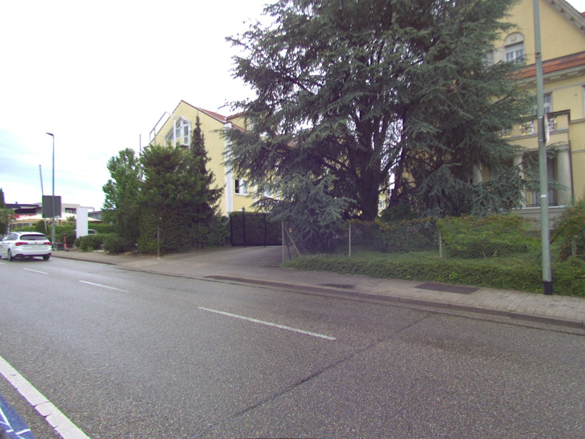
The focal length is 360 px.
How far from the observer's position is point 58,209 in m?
26.9

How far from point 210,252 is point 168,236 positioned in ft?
8.18

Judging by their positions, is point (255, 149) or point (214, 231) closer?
point (255, 149)

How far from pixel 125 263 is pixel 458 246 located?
14.2 m

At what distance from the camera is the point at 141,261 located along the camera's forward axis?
1753 centimetres

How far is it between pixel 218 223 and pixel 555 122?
61.5ft

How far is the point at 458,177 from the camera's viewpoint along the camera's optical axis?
14098 mm

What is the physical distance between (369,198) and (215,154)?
2227 centimetres

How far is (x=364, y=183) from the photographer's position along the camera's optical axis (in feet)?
53.8

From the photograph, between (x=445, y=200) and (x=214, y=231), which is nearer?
(x=445, y=200)

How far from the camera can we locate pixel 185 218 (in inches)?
763

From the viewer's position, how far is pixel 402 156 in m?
14.1

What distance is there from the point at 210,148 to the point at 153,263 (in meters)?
20.9

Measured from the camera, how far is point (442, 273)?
9.36 m

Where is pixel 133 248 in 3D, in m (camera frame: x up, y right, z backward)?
(-1.55, -8.90, -20.12)

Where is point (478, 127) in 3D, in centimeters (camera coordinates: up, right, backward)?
(273, 566, -1126)

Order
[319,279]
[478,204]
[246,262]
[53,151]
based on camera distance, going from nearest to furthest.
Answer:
[319,279], [478,204], [246,262], [53,151]

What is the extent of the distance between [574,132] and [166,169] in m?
20.8

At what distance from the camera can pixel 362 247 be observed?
1452cm

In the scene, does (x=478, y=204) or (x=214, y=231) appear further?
(x=214, y=231)

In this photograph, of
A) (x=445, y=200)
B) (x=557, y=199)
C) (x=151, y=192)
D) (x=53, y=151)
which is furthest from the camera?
(x=53, y=151)

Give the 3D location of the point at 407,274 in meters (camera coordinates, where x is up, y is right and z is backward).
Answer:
(-1.42, 3.07, -9.87)

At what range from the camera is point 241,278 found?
10.9m
